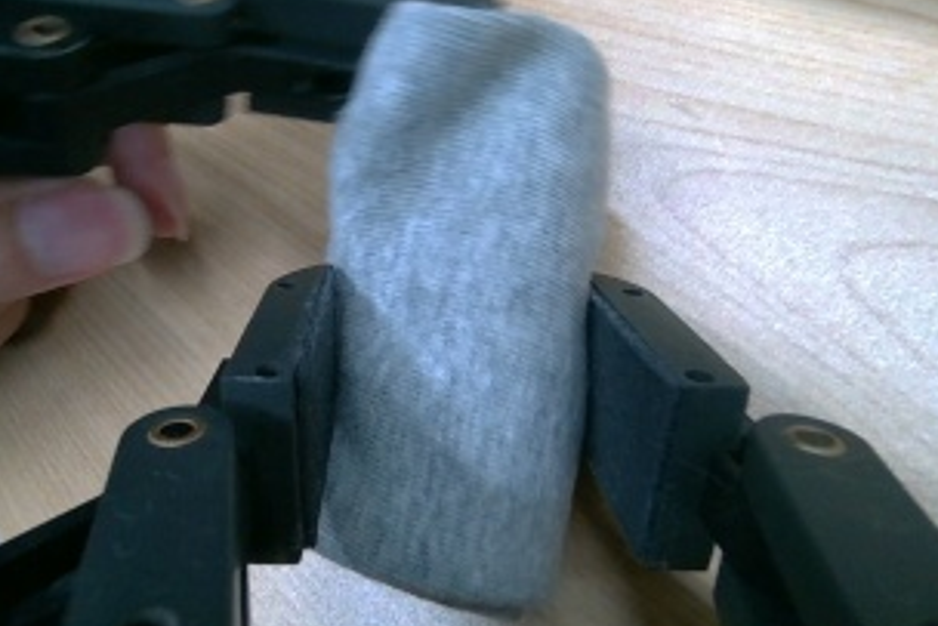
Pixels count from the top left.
> How wide does the hand have to open to take the rolled sock? Roughly is fine. Spell it out.
Three centimetres
> Determine the length of the rolled sock. Roughly is fine. Spell it out.
Seven centimetres
